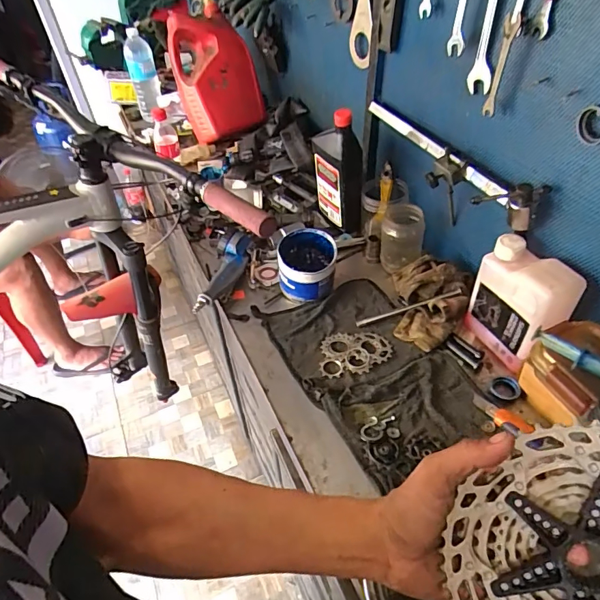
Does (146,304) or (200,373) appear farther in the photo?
(200,373)

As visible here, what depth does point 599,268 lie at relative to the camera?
55.3 cm

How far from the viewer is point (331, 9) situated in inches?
32.83

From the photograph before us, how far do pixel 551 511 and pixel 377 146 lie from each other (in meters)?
0.692

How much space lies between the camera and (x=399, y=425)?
24.19 inches

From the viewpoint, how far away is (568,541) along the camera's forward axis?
318 millimetres

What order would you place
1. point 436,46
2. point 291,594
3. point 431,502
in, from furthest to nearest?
point 291,594
point 436,46
point 431,502

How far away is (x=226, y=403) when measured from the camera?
63.45 inches

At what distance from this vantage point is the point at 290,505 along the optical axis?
13.80 inches

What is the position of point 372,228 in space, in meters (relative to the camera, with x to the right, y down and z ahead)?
(0.145, -0.142, 0.883)

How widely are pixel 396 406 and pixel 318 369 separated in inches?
5.08

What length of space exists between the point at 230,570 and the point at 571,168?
1.832ft

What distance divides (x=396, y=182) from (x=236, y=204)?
0.392m

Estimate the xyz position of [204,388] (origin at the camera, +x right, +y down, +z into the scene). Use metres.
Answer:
(-0.354, 0.331, 1.650)

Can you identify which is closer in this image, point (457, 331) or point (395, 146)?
point (457, 331)

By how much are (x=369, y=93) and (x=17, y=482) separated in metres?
0.831

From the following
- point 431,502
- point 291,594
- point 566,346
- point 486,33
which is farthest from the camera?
point 291,594

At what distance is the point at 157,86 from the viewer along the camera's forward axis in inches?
48.98

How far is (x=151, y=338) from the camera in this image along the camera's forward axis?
3.221 feet

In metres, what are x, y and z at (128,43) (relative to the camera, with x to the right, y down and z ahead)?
(-0.455, -0.680, 1.178)

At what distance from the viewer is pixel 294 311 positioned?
2.543 ft

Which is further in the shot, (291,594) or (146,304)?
(291,594)

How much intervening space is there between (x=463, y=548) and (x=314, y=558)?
11.1 cm
